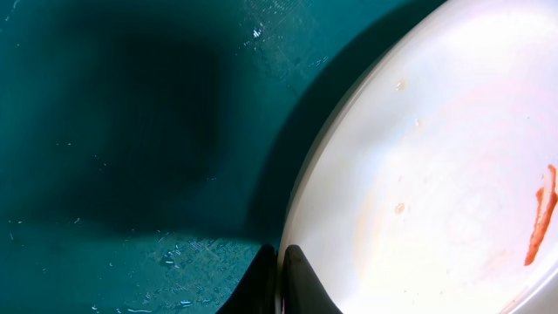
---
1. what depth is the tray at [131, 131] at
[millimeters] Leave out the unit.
80
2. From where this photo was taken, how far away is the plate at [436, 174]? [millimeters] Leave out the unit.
108
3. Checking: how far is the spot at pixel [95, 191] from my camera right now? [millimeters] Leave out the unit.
83
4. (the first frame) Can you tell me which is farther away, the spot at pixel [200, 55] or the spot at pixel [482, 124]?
spot at pixel [482, 124]
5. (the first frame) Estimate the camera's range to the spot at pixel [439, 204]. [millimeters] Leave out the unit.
113
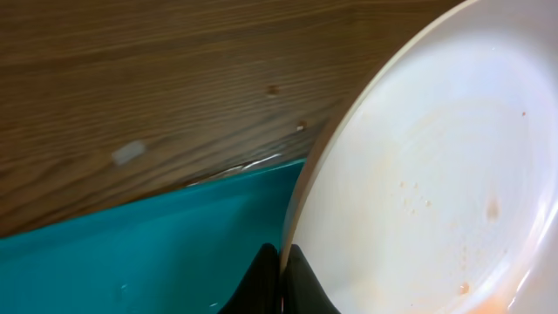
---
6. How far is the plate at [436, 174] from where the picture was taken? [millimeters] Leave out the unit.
106
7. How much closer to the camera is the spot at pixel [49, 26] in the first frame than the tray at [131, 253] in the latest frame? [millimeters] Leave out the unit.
158
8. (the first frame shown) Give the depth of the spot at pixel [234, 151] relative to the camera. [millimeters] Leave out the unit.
90
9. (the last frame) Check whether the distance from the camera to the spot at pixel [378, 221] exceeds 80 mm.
yes
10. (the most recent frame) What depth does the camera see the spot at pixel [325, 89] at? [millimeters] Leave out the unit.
287
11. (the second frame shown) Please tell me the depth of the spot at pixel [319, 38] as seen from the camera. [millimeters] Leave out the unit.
296
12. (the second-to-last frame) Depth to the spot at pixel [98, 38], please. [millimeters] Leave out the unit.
71
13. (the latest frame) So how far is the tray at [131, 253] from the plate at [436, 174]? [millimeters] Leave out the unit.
226
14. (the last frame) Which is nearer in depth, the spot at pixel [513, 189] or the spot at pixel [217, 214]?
spot at pixel [513, 189]
